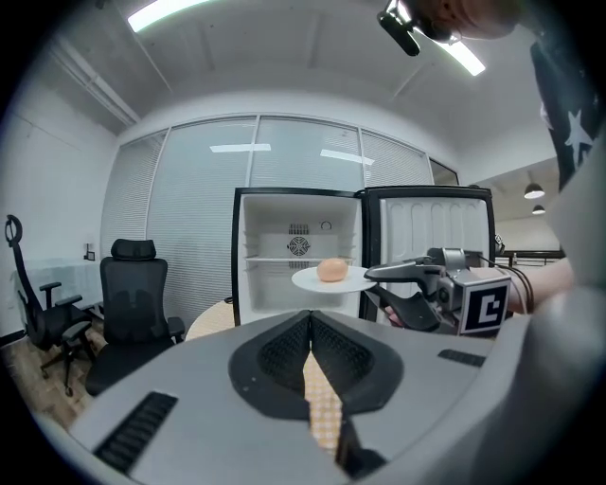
viewer distance to the plate at (x=333, y=286) (cm): 21
the surface at (x=325, y=219) distance to camera (cm): 63
more remote of the surface at (x=323, y=276) and the surface at (x=297, y=175): surface at (x=297, y=175)
range to the surface at (x=190, y=150) (cm): 108
